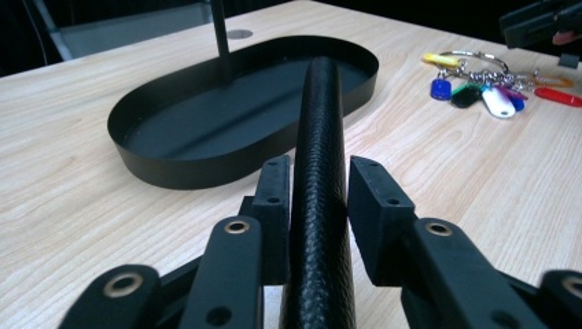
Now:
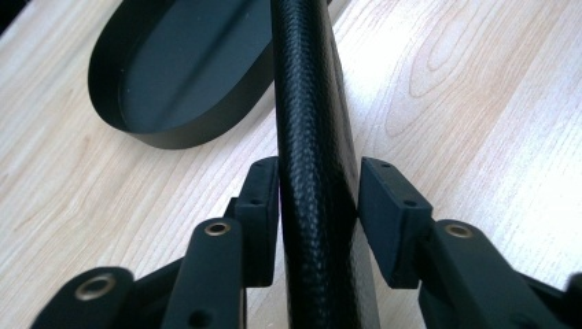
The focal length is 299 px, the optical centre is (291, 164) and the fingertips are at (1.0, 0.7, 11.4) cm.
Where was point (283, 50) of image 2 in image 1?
[312, 98]
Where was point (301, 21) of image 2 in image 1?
[327, 91]
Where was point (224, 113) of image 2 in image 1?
[225, 166]
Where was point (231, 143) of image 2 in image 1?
[221, 195]
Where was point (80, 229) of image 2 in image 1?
[7, 236]
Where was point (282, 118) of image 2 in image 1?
[303, 137]
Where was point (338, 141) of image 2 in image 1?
[340, 166]
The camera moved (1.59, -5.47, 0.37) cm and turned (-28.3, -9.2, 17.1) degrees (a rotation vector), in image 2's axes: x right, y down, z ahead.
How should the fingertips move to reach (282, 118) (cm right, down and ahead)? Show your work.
In image 1: (303, 137)
Lens distortion: small
Without the rotation = (303, 137) rotated by (28.3, 9.2, -17.1) degrees = (323, -45)
Parallax in y = -45 − 118 = -163 px
Pixels from centre = -45 − 164 = -209 px
Depth = (focal length × move down − pixels from centre × move ahead) ÷ parallax = (299 × (-5.47) − (-209) × 0.37) ÷ (-163) = (-1635.53 − (-77.33)) ÷ (-163) = -1558.2 ÷ (-163) = 9.6 cm
Right of the camera = (x − centre x) × depth ÷ focal length = (282 − 291) × 9.6 ÷ 299 = -0.3 cm
Down from the camera = (y − centre y) × depth ÷ focal length = (118 − 164) × 9.6 ÷ 299 = -1.5 cm
Offset = (right, down, depth) − fingertips = (-0.3, -1.5, 9.6) − (1.0, 0.7, 11.4) = (-1.3, -2.2, -1.8) cm
Would closing now pinch that exact spot? no
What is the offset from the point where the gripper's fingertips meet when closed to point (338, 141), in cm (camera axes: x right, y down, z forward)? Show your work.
In image 1: (340, 166)
Lens distortion: small
Without the rotation = (340, 166) rotated by (28.3, 9.2, -17.1) degrees = (376, -23)
Parallax in y = -23 − 141 = -164 px
Pixels from centre = -23 − 164 = -187 px
Depth = (focal length × move down − pixels from centre × move ahead) ÷ parallax = (299 × (-5.47) − (-187) × 0.37) ÷ (-164) = (-1635.53 − (-69.19)) ÷ (-164) = -1566.34 ÷ (-164) = 9.6 cm
Right of the camera = (x − centre x) × depth ÷ focal length = (338 − 291) × 9.6 ÷ 299 = 1.5 cm
Down from the camera = (y − centre y) × depth ÷ focal length = (141 − 164) × 9.6 ÷ 299 = -0.7 cm
Offset = (right, down, depth) − fingertips = (1.5, -0.7, 9.6) − (1.0, 0.7, 11.4) = (0.5, -1.4, -1.8) cm
Would closing now pinch that exact spot? no
